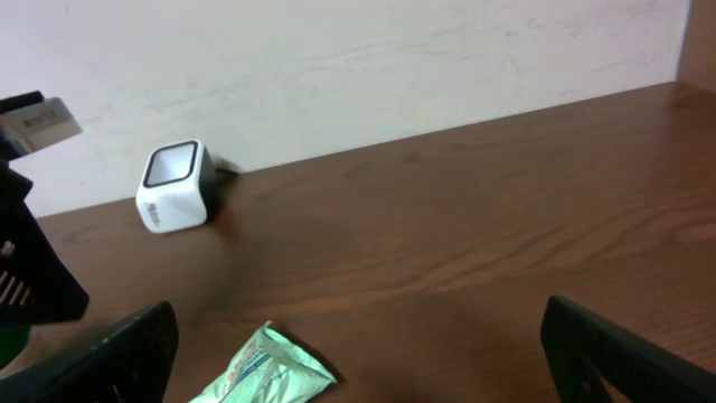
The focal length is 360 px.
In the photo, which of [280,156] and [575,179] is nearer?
[575,179]

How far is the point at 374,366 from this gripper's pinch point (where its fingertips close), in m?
0.197

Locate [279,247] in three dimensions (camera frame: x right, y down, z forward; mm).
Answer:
(-88, 56, 422)

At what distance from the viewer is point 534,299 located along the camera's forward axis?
294 mm

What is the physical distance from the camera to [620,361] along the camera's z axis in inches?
2.69

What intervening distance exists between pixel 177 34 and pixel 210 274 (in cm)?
34.9

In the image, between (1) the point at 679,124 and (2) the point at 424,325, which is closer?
(2) the point at 424,325

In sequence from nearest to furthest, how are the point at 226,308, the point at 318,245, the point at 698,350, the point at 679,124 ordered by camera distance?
the point at 698,350, the point at 226,308, the point at 318,245, the point at 679,124

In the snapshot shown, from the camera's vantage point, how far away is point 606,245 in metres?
0.327

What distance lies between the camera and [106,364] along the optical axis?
6.9cm

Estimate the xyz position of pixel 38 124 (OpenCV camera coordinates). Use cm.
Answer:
(-16.8, -4.0, 19.1)

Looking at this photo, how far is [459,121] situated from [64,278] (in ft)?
1.830

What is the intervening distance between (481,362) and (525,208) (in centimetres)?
19.9

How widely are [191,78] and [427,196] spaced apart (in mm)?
391

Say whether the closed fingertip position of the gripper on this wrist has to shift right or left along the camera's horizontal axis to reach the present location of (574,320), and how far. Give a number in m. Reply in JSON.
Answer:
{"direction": "right", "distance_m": 0.050}

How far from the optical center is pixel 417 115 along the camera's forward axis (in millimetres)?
598

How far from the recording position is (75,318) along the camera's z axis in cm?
20.5

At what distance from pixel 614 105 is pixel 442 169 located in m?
0.313

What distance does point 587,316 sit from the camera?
7.8cm

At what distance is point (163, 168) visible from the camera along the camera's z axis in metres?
0.506

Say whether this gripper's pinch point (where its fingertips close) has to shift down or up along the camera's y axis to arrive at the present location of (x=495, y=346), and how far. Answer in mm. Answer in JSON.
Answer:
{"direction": "down", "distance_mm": 73}

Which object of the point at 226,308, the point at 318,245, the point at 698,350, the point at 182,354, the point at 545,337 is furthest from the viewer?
the point at 318,245

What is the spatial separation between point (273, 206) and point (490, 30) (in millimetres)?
413

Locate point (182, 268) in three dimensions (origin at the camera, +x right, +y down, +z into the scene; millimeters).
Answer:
(-202, 80, 424)

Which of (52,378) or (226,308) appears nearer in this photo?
(52,378)

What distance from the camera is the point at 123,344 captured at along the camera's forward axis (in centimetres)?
7.4

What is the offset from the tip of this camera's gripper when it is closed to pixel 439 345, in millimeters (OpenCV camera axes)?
(64, 75, 180)
